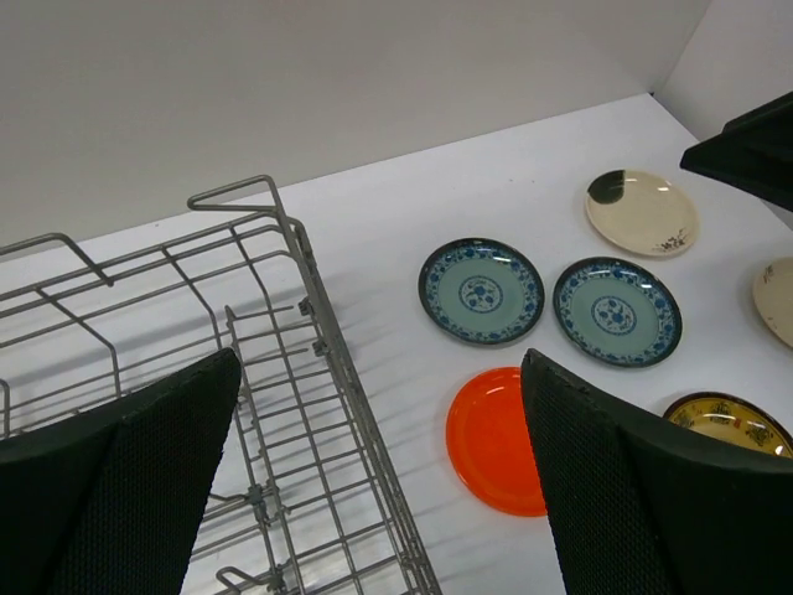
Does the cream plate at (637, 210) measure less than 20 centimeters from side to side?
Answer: yep
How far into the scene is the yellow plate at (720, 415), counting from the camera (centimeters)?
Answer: 51 centimeters
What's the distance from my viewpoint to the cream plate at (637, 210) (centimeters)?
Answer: 67 centimeters
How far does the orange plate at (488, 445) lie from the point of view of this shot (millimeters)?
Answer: 493 millimeters
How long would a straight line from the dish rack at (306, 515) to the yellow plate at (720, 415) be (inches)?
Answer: 17 inches
